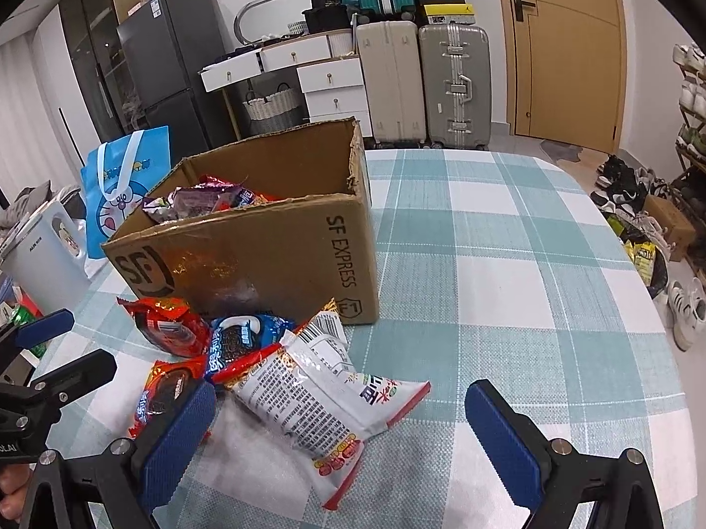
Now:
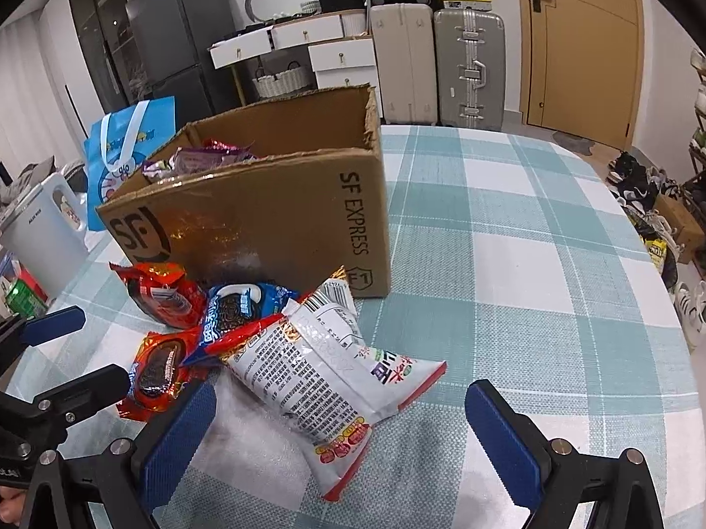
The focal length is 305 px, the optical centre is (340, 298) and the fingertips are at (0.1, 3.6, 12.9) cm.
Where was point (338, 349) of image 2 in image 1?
[330, 375]
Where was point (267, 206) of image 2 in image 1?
[262, 246]
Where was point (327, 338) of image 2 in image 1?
[320, 366]
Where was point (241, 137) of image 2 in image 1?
[235, 172]
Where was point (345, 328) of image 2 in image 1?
[336, 357]
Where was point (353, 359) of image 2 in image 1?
[343, 384]
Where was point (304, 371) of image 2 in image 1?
[301, 395]
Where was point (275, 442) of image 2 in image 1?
[277, 459]
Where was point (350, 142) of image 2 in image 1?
[336, 184]
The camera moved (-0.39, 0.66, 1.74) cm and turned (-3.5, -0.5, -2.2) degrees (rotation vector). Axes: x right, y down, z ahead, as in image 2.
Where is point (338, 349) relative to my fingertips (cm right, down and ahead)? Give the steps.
Match in image 1: (330, 375)
Lens distortion: small
Without the rotation = (330, 375) rotated by (3.5, 0.5, 2.2) degrees = (330, 355)
Shift in x = 330 - 338 = -8 px, too small to triangulate
Estimated depth: about 12.3 cm
Right of the camera = (x - centre x) * depth / focal length = (338 - 340) * 12.3 / 305 = -0.1 cm
Down from the camera = (y - centre y) * depth / focal length = (349 - 298) * 12.3 / 305 = 2.1 cm
Offset = (right, down, depth) - fingertips = (-0.1, 2.1, 12.3) - (0.1, 3.6, 12.9) = (-0.2, -1.5, -0.6) cm
Would closing now pinch that exact spot? maybe
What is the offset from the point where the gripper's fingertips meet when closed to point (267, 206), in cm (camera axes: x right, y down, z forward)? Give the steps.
Match in image 1: (262, 246)
Lens distortion: too large to triangulate
Estimated depth: about 15.5 cm
Right of the camera: about -4.0 cm
Down from the camera: about -4.9 cm
Offset = (right, down, depth) - fingertips = (-4.0, -4.9, 15.5) - (0.1, 3.6, 12.9) = (-4.1, -8.5, 2.6) cm
Would closing now pinch that exact spot? no
